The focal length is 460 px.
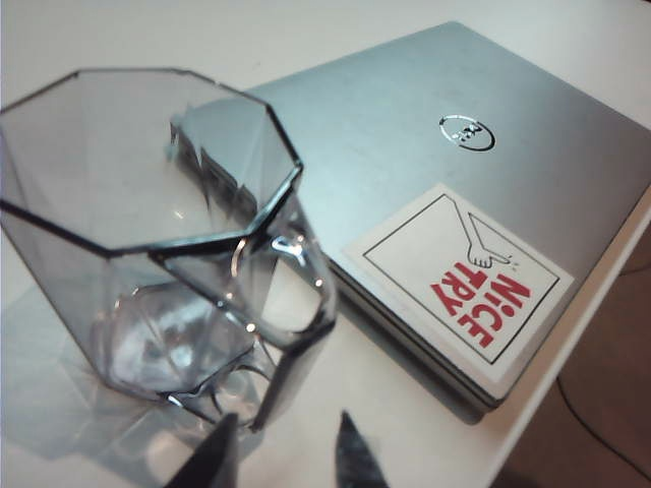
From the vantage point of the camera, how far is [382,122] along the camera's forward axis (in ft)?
1.007

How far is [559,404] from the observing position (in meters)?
1.072

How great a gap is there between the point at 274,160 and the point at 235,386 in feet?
0.321

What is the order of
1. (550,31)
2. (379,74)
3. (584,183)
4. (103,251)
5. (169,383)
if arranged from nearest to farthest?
(103,251)
(169,383)
(584,183)
(379,74)
(550,31)

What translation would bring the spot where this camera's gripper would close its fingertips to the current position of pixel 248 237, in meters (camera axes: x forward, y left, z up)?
(0.017, 0.011, 0.040)

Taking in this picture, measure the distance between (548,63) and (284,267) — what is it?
0.417 m

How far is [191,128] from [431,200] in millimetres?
148

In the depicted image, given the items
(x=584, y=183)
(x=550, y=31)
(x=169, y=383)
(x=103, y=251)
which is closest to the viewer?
(x=103, y=251)

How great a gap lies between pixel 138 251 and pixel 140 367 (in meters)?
0.066

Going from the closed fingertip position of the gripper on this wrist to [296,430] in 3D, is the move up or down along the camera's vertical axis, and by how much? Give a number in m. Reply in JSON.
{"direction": "down", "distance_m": 0.035}

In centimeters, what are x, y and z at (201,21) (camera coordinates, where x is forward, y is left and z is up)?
(39.5, 11.2, 19.0)

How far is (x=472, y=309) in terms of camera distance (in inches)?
8.54

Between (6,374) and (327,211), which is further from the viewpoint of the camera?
(327,211)

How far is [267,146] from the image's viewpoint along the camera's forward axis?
150 mm

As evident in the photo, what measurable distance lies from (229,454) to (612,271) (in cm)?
27.2

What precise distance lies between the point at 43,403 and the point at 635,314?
4.926 ft

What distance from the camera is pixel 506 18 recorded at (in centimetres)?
55.9

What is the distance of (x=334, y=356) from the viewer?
20.8 centimetres

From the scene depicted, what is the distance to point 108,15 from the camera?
0.368 m

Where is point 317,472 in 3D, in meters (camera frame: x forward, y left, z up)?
(0.175, 0.006, -0.085)

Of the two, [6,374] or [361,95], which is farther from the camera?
[361,95]

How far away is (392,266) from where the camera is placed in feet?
0.736

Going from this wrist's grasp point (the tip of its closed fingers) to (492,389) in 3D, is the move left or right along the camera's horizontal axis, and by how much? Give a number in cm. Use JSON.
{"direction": "right", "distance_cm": 7.5}

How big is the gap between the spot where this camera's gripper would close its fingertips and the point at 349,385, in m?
0.109

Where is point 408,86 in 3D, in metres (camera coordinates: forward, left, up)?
(0.347, -0.056, 0.119)

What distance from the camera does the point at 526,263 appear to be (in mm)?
246

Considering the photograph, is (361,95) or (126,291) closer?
(126,291)
